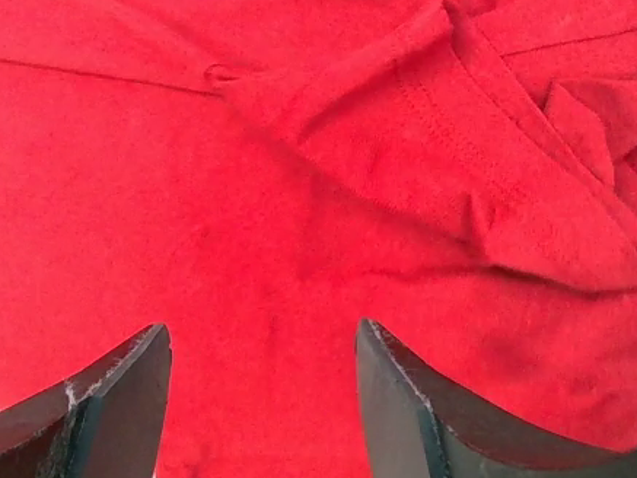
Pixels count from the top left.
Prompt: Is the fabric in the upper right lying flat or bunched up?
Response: Bunched up in folds

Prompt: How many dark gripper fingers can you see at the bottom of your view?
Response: There are two dark gripper fingers in view.

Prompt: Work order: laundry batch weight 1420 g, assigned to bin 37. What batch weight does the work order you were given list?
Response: The work order lists a batch weight of 1420 g.

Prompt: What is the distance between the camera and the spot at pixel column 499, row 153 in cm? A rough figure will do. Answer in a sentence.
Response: I'd estimate 23 centimeters.

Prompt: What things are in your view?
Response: Red fabric and two gripper fingers

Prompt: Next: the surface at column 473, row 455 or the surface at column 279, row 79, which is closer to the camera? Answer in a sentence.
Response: The surface at column 473, row 455 is closer to the camera.

